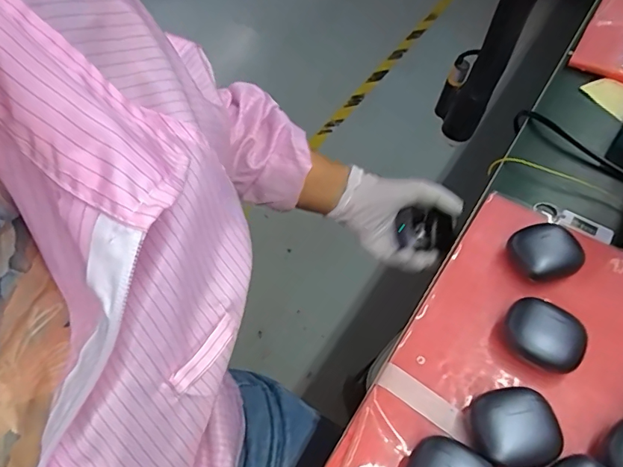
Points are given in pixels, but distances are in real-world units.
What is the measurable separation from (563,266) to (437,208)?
0.500ft

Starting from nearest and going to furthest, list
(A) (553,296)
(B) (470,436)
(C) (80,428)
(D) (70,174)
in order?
(D) (70,174)
(C) (80,428)
(B) (470,436)
(A) (553,296)

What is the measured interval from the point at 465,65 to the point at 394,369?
0.33 metres

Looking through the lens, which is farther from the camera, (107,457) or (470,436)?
(470,436)

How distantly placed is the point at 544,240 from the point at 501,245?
0.04m

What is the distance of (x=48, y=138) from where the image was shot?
156 mm

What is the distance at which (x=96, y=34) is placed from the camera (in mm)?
210

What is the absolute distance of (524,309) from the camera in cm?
36.1

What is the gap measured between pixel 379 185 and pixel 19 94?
412 mm

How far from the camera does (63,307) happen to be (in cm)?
21.7

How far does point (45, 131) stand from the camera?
0.510ft

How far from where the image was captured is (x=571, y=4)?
0.74 metres

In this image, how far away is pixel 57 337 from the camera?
214mm

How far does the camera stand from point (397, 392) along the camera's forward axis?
34.8 centimetres

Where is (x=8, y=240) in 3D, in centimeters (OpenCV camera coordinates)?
(-12.1, 0.3, 18.8)

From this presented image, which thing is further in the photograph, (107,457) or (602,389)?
(602,389)

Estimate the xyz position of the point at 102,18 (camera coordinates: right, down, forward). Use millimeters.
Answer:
(-92, -95, 209)

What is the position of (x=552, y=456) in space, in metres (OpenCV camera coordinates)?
(0.155, 0.144, 0.304)

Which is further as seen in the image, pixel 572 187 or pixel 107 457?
pixel 572 187

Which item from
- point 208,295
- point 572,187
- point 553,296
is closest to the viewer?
point 208,295

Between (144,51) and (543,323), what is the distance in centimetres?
32.0

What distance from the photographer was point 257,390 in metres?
0.52

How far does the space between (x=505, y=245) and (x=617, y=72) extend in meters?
0.33
